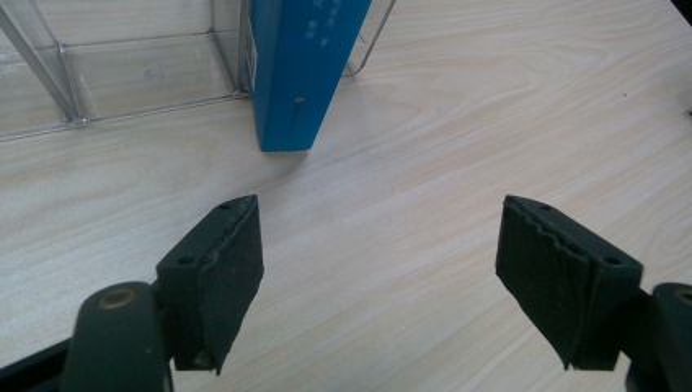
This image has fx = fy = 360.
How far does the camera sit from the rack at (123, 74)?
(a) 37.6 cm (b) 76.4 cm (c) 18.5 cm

c

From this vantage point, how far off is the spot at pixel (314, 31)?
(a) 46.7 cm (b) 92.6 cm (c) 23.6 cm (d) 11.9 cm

d

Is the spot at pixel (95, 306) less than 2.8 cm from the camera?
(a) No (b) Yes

a

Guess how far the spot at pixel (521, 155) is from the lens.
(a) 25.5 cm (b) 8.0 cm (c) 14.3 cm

a

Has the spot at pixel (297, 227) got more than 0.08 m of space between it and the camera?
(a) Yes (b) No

a

